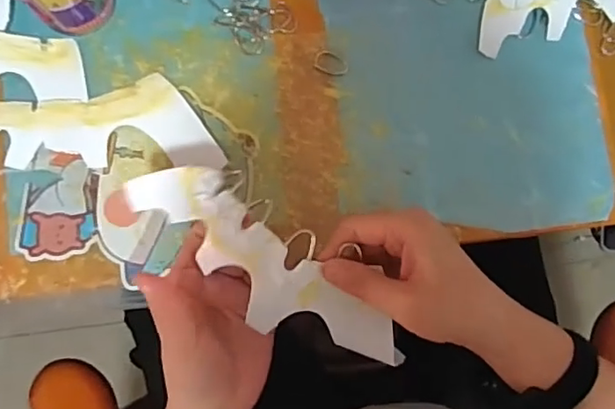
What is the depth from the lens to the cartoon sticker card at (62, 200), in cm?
45.0
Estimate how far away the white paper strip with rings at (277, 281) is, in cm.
35.4
